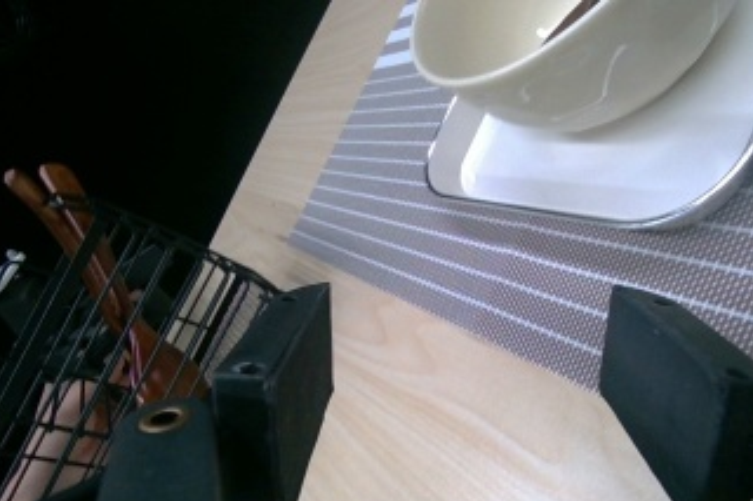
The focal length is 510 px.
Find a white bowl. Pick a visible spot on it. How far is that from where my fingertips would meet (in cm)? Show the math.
Where the fingertips would meet: pixel (458, 311), depth ≈ 11.2 cm
White bowl: pixel (565, 85), depth ≈ 16.0 cm
Ahead = object depth − fingertip depth = 16.0 − 11.2 = 4.8 cm
Right of the fingertips ≈ 3.7 cm
Down from the fingertips ≈ -6.8 cm
Straight-line distance = √(ahead² + right² + down²) = √(4.8² + 3.7² + (-6.8)²) = 9.1 cm
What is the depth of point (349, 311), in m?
0.297
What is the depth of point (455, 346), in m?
0.224
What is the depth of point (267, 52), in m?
1.085
